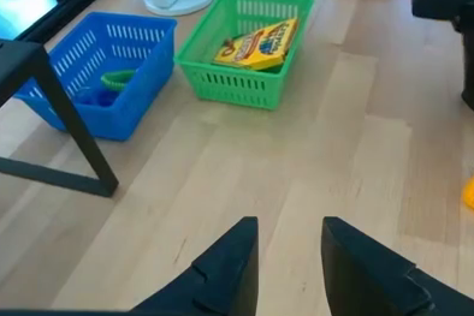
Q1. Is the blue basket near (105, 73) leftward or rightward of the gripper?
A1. left

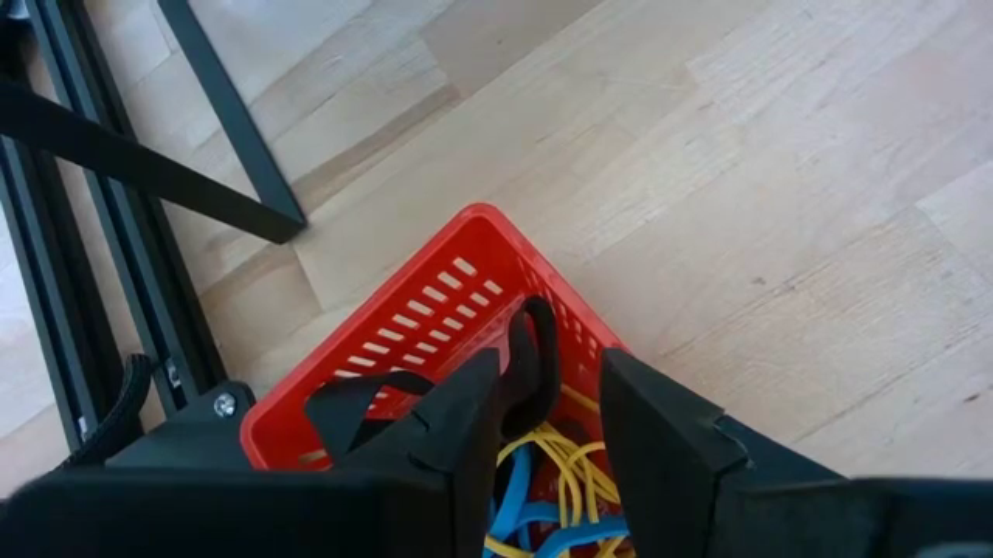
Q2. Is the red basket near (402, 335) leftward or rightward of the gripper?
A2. left

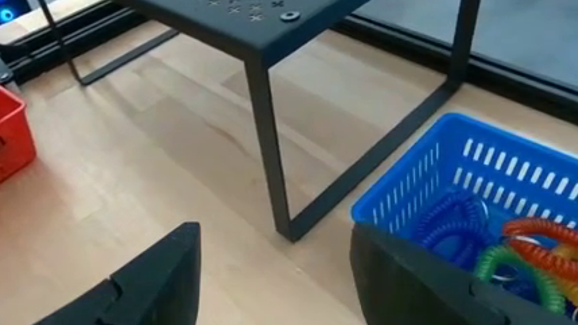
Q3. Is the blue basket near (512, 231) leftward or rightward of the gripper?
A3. right

